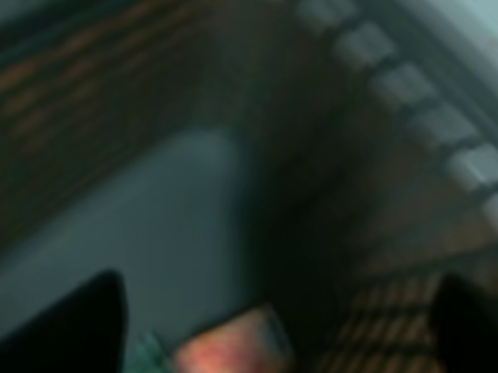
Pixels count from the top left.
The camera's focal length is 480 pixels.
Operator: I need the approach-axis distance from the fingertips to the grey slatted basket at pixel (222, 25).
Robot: 10.5 in
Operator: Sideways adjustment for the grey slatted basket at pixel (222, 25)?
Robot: left 1.5 in
